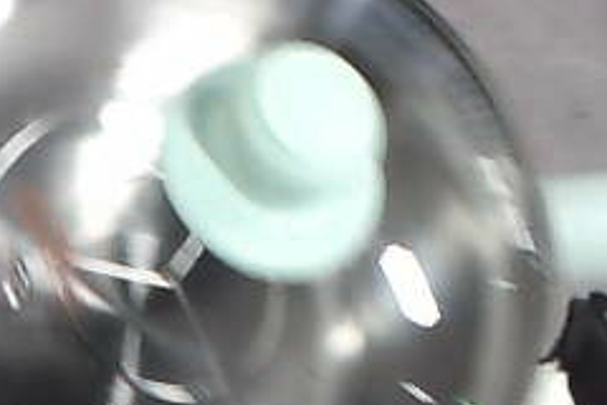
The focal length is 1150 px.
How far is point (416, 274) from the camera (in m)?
0.284
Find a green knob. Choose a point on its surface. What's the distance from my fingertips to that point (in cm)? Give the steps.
Where the fingertips would meet: pixel (238, 335), depth: about 12.3 cm
Green knob: pixel (274, 158), depth: about 22.3 cm
Ahead = object depth - fingertip depth = 22.3 - 12.3 = 10.0 cm
Right of the fingertips: about 0.8 cm
Down from the fingertips: about -1.0 cm
Total distance = sqrt(ahead^2 + right^2 + down^2) = sqrt(10.0^2 + 0.8^2 + (-1.0)^2) = 10.1 cm
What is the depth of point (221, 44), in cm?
29.7
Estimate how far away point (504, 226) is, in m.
0.283
